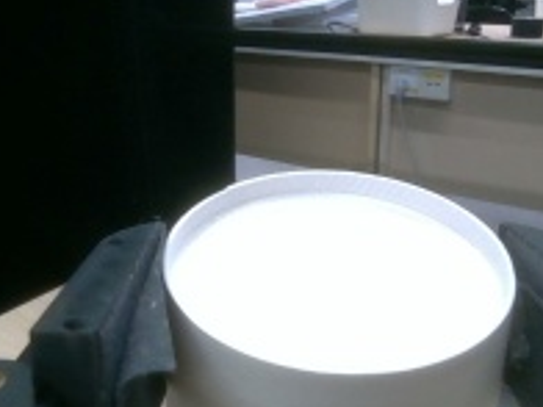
the depth at pixel column 428, row 400, in centimeters?
7.5 centimetres
the depth at the top cup located at column 342, row 308, in centimeters?
8.3 centimetres
the depth at pixel column 23, row 389, in centimeters?
6.4 centimetres
the depth at pixel column 92, row 92, in centimeters?
139.6 centimetres
the depth at pixel column 12, row 239, in centimeters?
137.2 centimetres
the depth at pixel column 355, row 283, in centimeters?
8.7 centimetres
